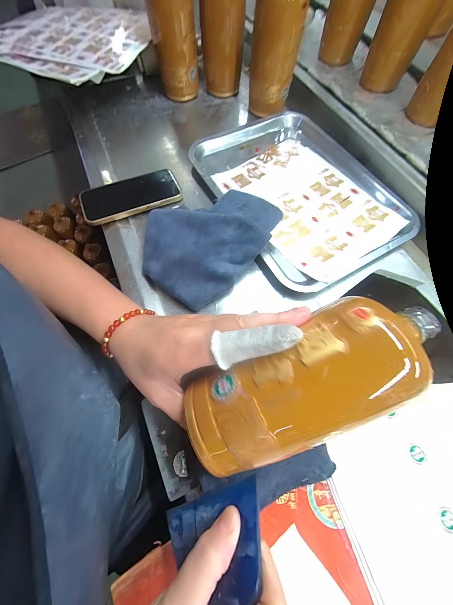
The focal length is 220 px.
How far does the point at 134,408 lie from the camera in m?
0.26

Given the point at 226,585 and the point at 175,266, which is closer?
the point at 226,585

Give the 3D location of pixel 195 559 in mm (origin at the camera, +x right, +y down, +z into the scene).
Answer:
(-20, 165, 139)

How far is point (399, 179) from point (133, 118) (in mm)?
530

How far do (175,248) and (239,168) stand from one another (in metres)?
0.23

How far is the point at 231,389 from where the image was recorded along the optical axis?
5.98 inches

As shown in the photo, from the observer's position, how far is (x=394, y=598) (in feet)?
0.61

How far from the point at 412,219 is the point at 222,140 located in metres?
0.36

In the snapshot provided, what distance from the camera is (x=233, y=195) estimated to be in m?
0.30

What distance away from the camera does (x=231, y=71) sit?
0.51 meters

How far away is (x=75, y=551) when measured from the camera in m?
0.14

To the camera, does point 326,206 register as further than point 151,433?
Yes

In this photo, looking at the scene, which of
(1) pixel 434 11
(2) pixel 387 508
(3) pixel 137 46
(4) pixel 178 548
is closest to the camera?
(4) pixel 178 548

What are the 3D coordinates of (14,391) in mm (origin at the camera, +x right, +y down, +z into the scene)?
(-123, 52, 125)

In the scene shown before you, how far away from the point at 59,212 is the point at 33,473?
1177mm

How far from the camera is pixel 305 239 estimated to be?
1.130 ft

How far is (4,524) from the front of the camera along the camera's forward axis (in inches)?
4.33

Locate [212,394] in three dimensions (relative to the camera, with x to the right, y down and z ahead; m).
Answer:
(-0.011, 0.067, 0.158)

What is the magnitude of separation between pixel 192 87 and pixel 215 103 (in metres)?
0.06

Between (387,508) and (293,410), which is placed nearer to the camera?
(293,410)

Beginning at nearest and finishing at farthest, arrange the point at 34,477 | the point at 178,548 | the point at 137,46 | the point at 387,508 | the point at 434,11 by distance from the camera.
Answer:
the point at 34,477 → the point at 178,548 → the point at 387,508 → the point at 434,11 → the point at 137,46

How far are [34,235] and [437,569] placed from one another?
0.54 m

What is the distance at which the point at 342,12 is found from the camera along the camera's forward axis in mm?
447
